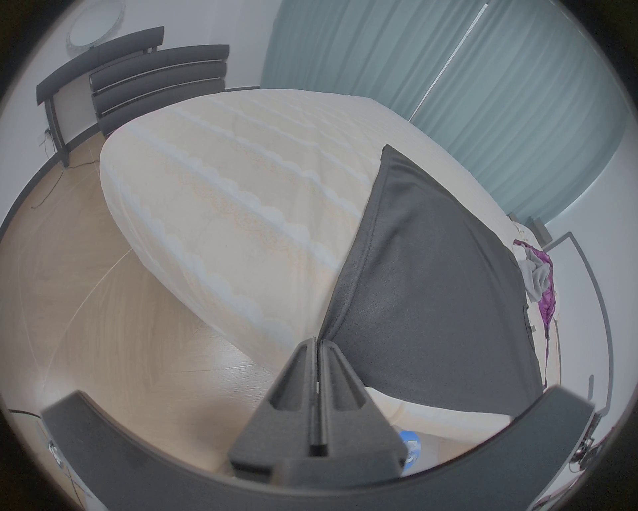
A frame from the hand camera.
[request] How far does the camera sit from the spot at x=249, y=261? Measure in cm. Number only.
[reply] 13.0
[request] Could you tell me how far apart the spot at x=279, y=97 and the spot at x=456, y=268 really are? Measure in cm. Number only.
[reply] 52.4
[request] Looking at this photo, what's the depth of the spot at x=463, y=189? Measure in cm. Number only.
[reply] 49.2
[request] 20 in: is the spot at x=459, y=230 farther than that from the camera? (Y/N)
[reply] N
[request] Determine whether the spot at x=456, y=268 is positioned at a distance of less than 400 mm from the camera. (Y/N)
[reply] Y
